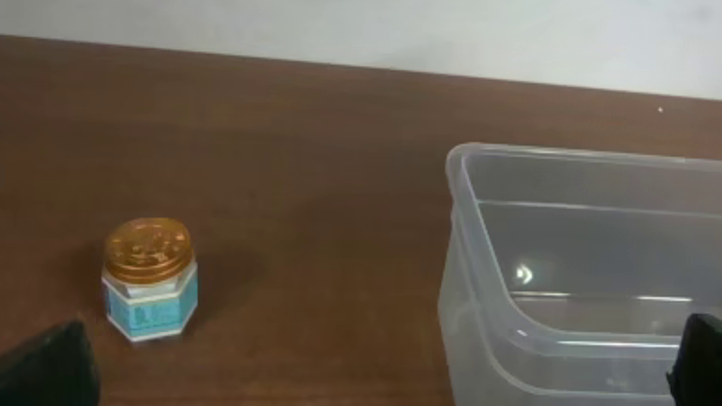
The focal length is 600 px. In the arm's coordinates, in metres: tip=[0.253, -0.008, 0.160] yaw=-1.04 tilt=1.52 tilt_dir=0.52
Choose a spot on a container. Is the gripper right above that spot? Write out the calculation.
Container: pixel (608, 244)
Spot straight below the gripper: below the image
Gap right in the image ~ 0.147 m
Gap up in the image ~ 0.209 m
Image right, in the arm's axes = (cos(yaw), sin(yaw)) = (cos(-1.04), sin(-1.04)) = (0.506, -0.862)
Image up, in the arm's axes = (-sin(yaw), cos(yaw)) = (0.862, 0.506)
Move = gap right * image right + gap up * image up = 0.147 * (0.506, -0.862) + 0.209 * (0.862, 0.506) = (0.255, -0.021) m
Target = tip + move = (0.253, -0.008) + (0.255, -0.021) = (0.508, -0.029) m
Distance to move = sqrt(0.255**2 + (-0.021)**2) = 0.256 m
Lined up (within 0.02 m)? 0.256 >= 0.02, so no
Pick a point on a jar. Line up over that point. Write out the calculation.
Jar: pixel (150, 262)
Spot straight below the gripper: below the image
Gap right in the image ~ -0.094 m
Gap up in the image ~ 0.146 m
Image right, in the arm's axes = (cos(yaw), sin(yaw)) = (cos(-1.04), sin(-1.04)) = (0.506, -0.862)
Image up, in the arm's axes = (-sin(yaw), cos(yaw)) = (0.862, 0.506)
Move = gap right * image right + gap up * image up = -0.094 * (0.506, -0.862) + 0.146 * (0.862, 0.506) = (0.078, 0.155) m
Target = tip + move = (0.253, -0.008) + (0.078, 0.155) = (0.331, 0.147) m
Distance to move = sqrt(0.078**2 + 0.155**2) = 0.174 m
Already lined up (within 0.02 m)? 0.174 >= 0.02, so no
